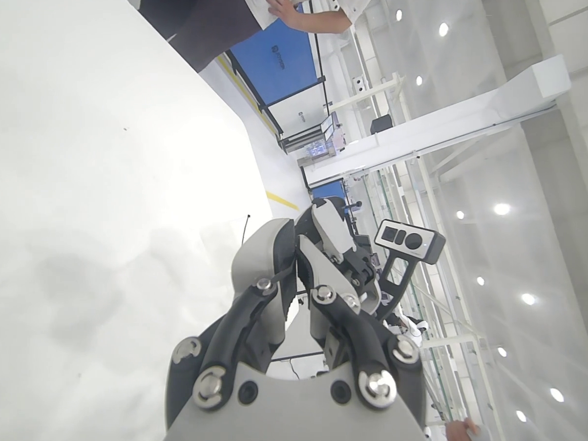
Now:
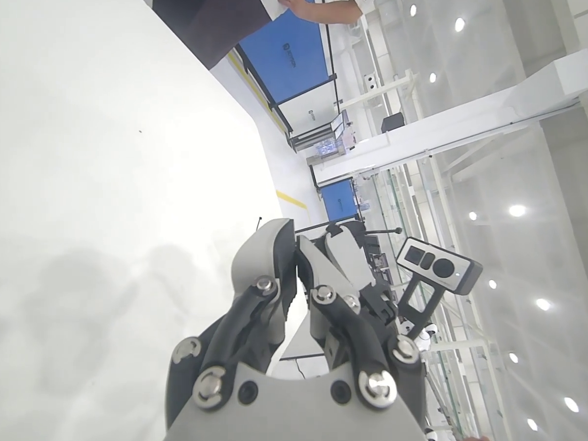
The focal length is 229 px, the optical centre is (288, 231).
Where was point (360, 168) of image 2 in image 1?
[351, 169]
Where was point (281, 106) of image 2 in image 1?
[270, 108]
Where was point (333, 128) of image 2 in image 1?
[323, 130]
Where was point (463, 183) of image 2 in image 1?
[450, 183]
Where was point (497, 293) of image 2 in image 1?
[485, 289]
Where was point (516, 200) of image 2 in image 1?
[501, 199]
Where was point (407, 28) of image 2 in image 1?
[393, 32]
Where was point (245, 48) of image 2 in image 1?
[234, 51]
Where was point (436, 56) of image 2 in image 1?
[422, 60]
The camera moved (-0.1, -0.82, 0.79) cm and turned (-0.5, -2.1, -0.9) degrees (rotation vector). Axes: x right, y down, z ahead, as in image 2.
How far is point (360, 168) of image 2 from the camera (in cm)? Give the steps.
Same point in image 1: (351, 169)
Lens distortion: small
Corrected for the turn = (351, 169) rotated by (0.5, 2.1, 0.9) degrees = (361, 167)
Disparity in x = 361 - 360 = 1 px, too small to triangulate
Depth by eye ~ 325.6 cm
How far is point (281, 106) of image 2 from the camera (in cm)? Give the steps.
Same point in image 1: (270, 108)
Lens distortion: small
Corrected for the turn = (270, 108) rotated by (0.5, 2.1, 0.9) degrees = (280, 105)
Disparity in x = 280 - 281 = -1 px, too small to triangulate
Depth by eye ~ 311.3 cm
